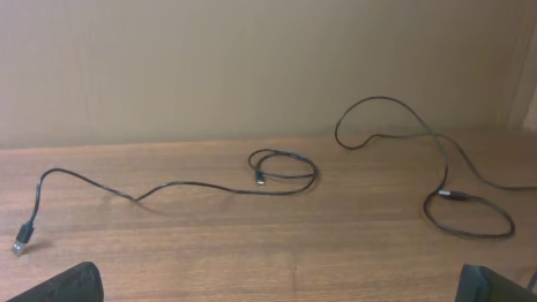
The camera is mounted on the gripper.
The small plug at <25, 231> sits 394 mm from the gripper's fingertips.
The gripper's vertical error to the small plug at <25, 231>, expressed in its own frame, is 167 mm down.
